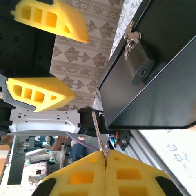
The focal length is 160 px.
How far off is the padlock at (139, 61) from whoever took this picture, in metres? 0.142
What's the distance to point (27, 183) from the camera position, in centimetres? 332.2
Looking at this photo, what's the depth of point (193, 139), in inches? 11.2
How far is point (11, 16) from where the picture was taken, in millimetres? 135
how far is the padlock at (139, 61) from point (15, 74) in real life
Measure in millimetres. 128
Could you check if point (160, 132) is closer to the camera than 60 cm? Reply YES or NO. YES
